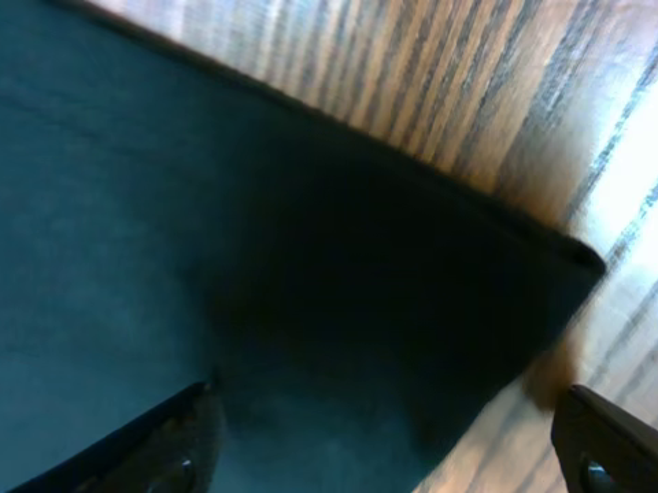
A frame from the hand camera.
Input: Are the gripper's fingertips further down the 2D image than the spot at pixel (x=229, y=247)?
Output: yes
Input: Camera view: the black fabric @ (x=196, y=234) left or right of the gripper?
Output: left
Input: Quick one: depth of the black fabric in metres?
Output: 0.079
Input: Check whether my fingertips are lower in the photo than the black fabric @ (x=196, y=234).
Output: yes
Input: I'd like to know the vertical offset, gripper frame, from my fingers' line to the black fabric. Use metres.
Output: 0.040 up
